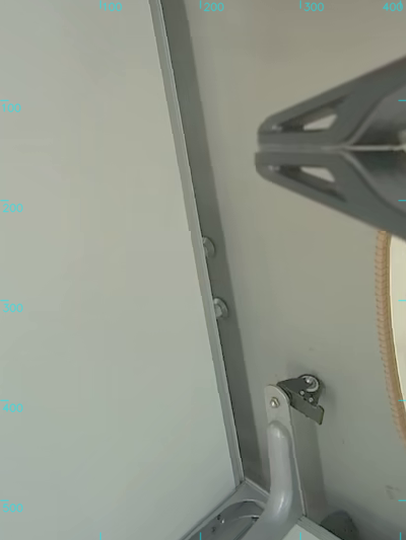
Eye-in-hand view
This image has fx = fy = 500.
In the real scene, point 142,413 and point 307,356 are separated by 25.6 centimeters, point to point.
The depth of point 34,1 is 55.5 centimeters.
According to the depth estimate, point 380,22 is 49.2 centimeters from the camera.
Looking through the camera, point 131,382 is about 74.8 centimeters away.
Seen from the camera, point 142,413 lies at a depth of 77.0 centimeters.
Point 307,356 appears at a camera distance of 79.2 centimeters.
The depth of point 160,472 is 81.1 centimeters.
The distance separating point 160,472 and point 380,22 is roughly 69.3 centimeters.
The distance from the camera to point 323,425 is 82.3 centimeters.
